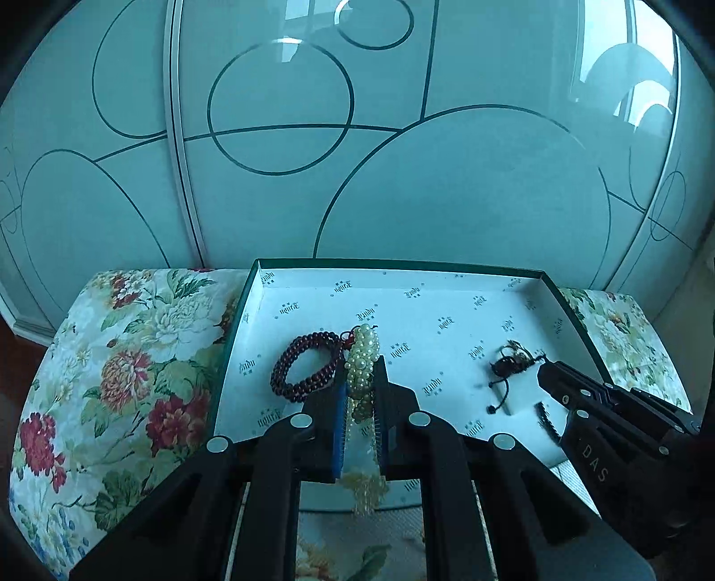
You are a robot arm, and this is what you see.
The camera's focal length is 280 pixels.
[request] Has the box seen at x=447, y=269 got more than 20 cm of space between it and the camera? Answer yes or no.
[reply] yes
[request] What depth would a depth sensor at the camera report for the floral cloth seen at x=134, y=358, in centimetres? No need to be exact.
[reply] ~19 cm
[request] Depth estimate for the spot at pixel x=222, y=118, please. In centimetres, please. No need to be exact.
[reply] ~21 cm
